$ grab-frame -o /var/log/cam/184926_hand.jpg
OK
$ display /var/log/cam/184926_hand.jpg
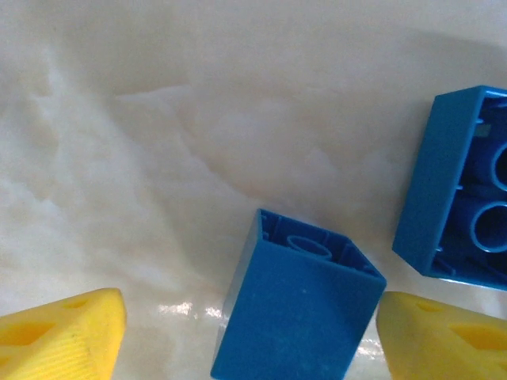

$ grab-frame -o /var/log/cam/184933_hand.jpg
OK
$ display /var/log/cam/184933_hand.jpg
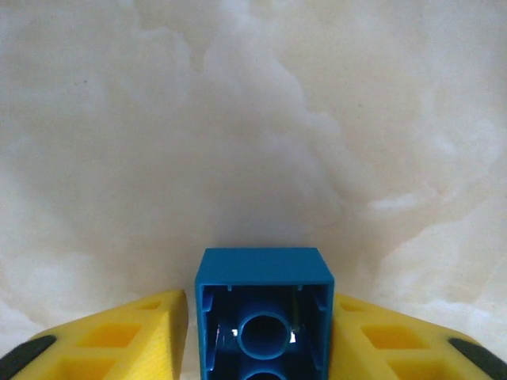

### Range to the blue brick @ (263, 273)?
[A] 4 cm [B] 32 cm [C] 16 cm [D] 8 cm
[D]

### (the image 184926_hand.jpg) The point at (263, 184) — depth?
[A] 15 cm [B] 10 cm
[B]

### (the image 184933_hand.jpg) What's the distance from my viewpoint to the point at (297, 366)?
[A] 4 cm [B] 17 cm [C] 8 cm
[C]

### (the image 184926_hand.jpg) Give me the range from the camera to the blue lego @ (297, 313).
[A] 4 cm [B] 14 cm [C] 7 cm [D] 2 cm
[C]

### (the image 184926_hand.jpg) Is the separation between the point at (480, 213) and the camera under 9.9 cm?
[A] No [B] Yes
[B]

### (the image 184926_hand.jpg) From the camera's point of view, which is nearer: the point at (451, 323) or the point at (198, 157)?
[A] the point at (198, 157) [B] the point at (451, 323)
[B]

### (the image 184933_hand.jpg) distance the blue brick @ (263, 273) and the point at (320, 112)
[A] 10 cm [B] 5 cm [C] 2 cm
[B]

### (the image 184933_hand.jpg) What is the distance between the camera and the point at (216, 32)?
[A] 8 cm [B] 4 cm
[A]

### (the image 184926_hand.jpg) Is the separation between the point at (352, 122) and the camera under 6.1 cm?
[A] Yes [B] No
[B]

